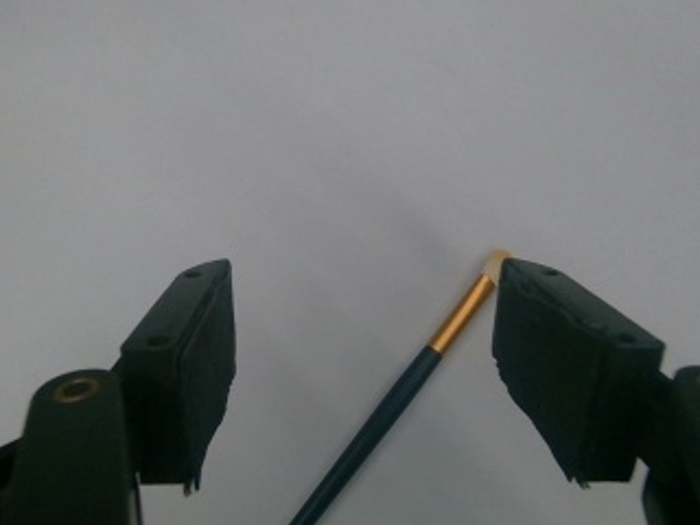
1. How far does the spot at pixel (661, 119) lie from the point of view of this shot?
213mm
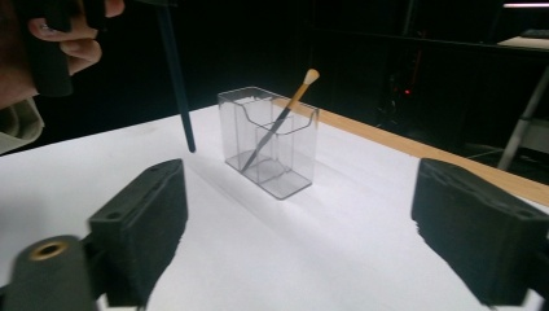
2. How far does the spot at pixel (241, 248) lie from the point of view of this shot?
272mm
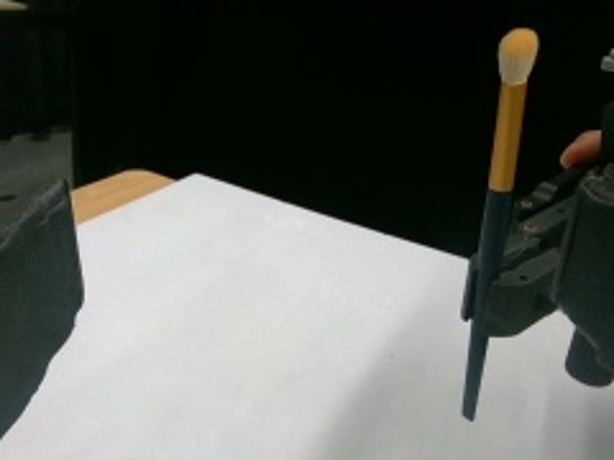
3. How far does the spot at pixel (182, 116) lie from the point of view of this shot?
1479mm
